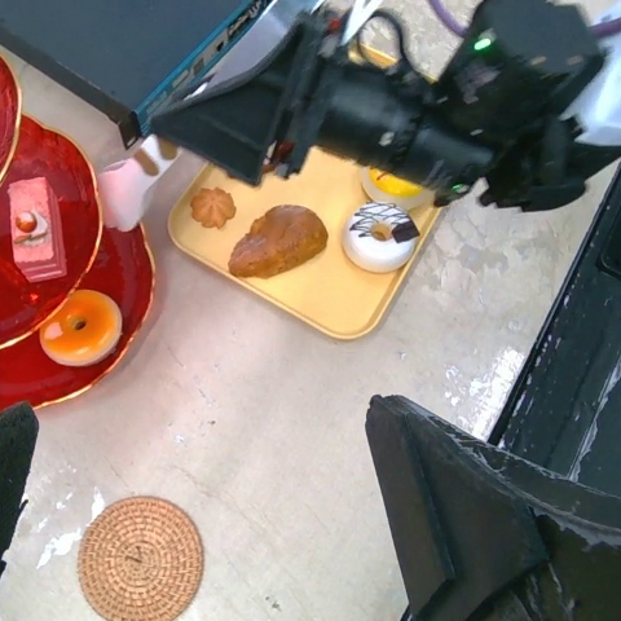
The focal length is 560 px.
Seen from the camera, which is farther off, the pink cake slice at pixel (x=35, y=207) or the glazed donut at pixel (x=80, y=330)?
the glazed donut

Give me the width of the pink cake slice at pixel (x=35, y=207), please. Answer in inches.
1.3 in

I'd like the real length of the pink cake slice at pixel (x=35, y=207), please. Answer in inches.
2.8 in

